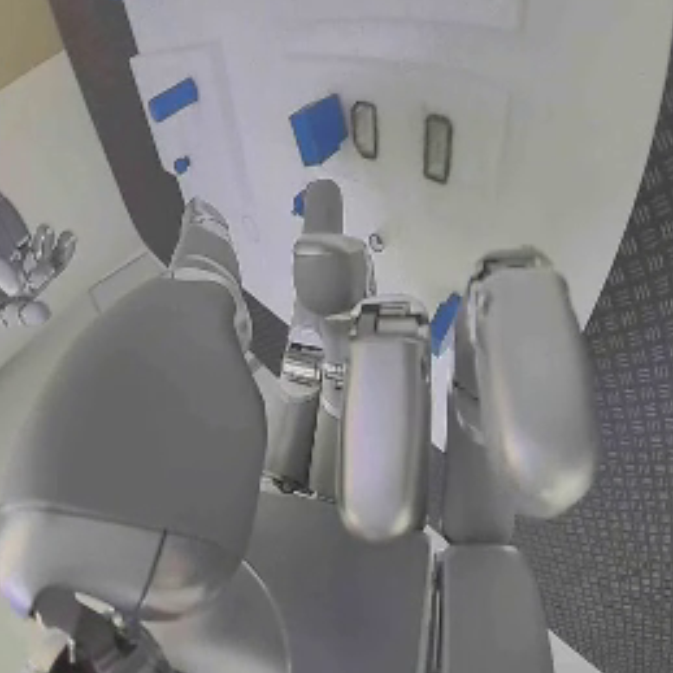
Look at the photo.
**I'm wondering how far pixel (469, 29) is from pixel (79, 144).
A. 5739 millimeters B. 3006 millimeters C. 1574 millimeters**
C. 1574 millimeters

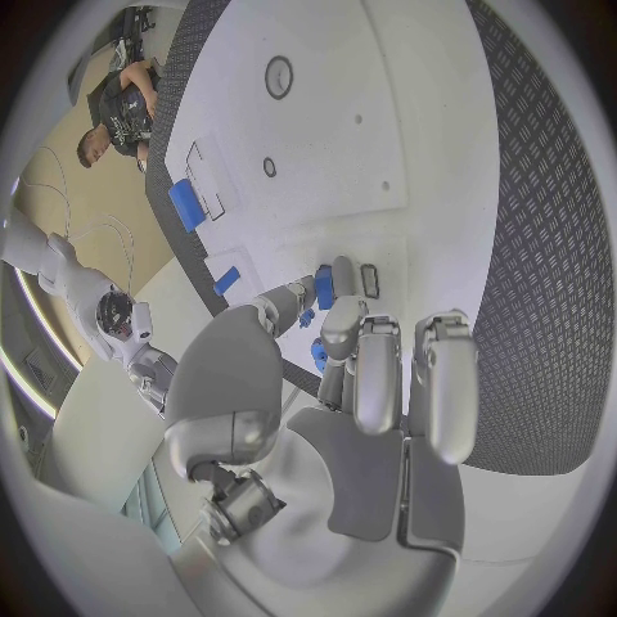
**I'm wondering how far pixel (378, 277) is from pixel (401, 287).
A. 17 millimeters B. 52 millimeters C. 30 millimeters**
A. 17 millimeters

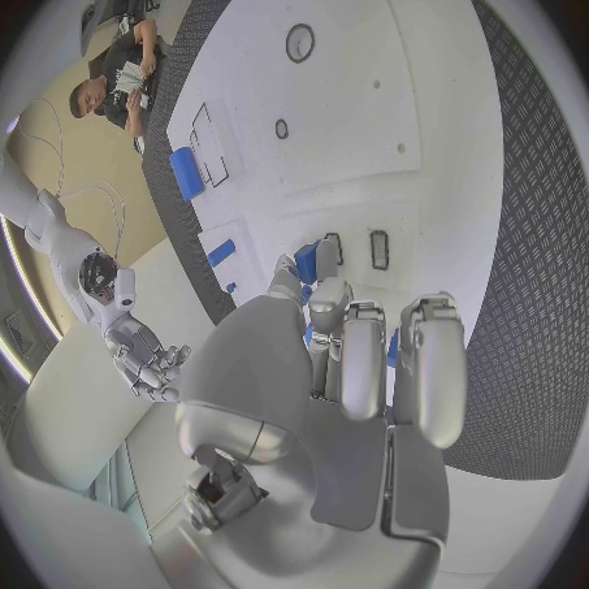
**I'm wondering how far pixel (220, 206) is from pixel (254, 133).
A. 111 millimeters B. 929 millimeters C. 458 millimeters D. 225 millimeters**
A. 111 millimeters

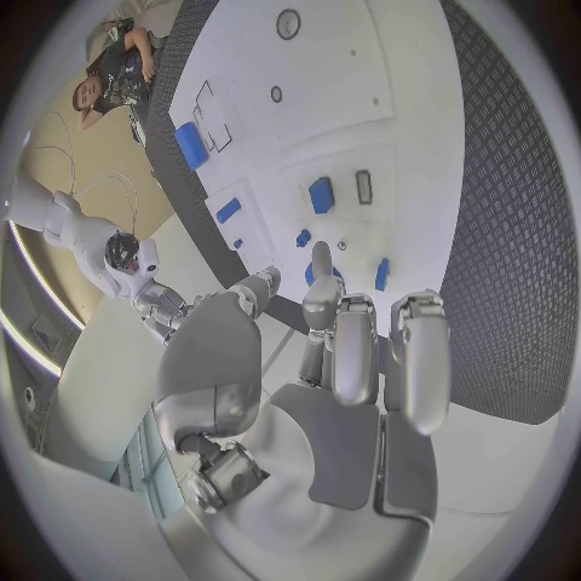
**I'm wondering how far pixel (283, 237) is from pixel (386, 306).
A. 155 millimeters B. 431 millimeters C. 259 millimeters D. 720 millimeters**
A. 155 millimeters

